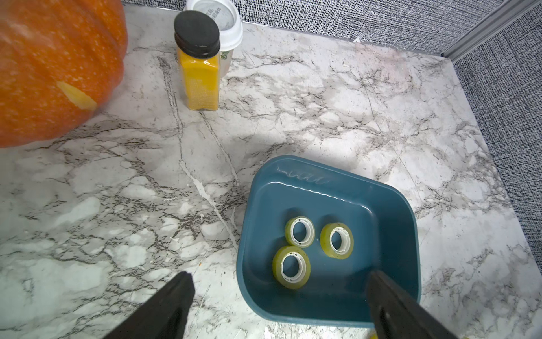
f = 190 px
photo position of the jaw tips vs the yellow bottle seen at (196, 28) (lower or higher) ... lower
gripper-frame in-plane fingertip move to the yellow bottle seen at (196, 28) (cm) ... 7.6 left; 12.1 up
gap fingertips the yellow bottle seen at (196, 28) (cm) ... 21.2
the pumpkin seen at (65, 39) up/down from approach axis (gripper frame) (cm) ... 10.7 up
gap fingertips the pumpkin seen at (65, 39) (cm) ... 21.7
